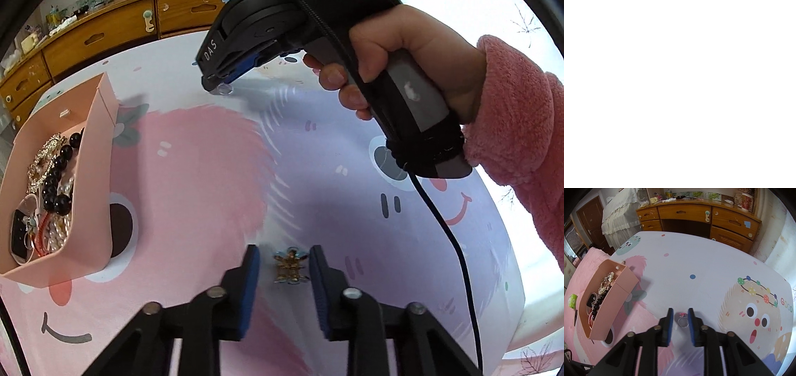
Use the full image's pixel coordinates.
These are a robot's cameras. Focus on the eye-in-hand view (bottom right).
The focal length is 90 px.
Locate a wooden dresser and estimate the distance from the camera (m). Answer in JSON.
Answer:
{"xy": [694, 219], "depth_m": 0.529}

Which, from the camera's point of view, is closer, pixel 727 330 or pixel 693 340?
pixel 693 340

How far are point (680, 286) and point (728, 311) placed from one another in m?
0.094

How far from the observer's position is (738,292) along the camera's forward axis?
138mm

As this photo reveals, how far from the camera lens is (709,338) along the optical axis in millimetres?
63

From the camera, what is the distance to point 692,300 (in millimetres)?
143

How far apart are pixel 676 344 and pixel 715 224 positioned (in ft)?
2.295

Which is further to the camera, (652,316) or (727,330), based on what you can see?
(652,316)

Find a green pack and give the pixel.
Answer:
(572,300)

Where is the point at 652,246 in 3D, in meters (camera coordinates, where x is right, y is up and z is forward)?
(-0.081, 0.121, 0.231)

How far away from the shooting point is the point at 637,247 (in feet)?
0.800

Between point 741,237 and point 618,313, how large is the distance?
75.4 centimetres

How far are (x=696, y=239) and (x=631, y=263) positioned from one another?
19.3 cm

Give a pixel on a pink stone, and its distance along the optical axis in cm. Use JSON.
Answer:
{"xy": [682, 314], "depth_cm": 13.3}

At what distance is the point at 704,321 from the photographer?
0.125 m

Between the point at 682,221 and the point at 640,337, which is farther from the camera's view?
the point at 682,221

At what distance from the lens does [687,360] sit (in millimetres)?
97

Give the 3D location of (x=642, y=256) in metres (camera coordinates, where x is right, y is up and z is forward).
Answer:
(-0.103, 0.086, 0.215)

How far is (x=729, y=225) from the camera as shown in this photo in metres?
0.422

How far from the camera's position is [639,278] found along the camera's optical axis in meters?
0.179
